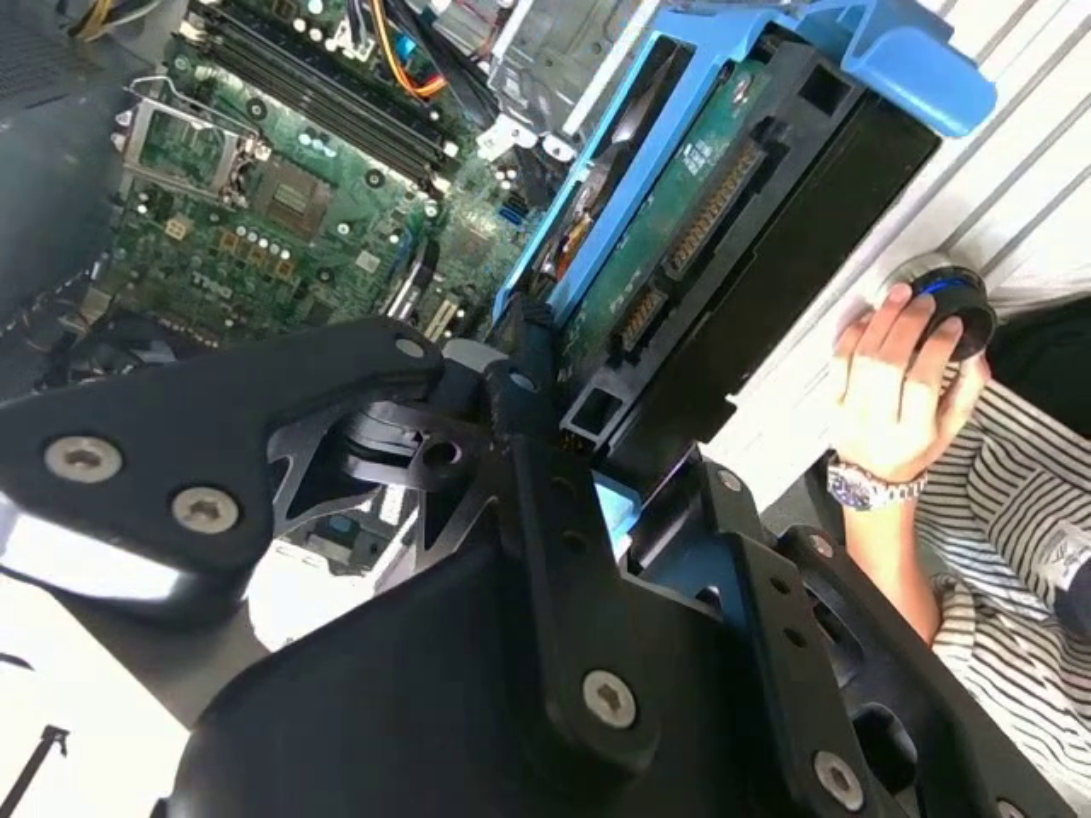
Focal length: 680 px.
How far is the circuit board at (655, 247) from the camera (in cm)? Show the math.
Physical span ~ 6.1 cm
Endpoints: (570, 383), (765, 76)
Span in pixels = sqrt((765 - 570)**2 + (383 - 76)**2) = 364 px
Distance from the camera = focal length * physical span / span in pixels = 680 * 6.1 / 364 = 11.4 cm
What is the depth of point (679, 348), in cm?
11.5
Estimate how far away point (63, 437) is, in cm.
6.6
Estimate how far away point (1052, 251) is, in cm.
47.3
